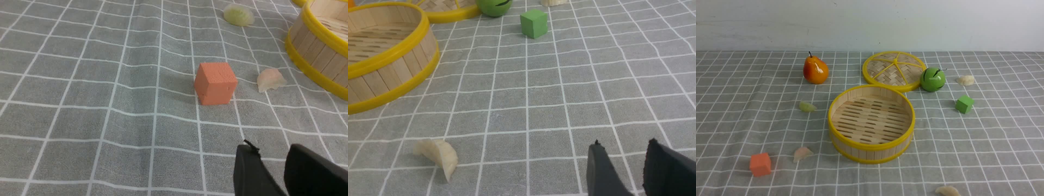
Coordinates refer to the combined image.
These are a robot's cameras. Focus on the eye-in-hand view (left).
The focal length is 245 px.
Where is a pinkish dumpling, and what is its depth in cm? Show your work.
Location: (270, 80)
Edges: (256, 82), (282, 76)
Size in pixels = sqrt((282 - 256)^2 + (82 - 76)^2) = 27 px
True size: about 3.4 cm
Depth = focal length * true size / size in pixels = 245 * 3.4 / 27 = 30.9 cm
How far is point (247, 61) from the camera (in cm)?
36.0
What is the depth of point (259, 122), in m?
0.28
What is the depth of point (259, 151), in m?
0.25
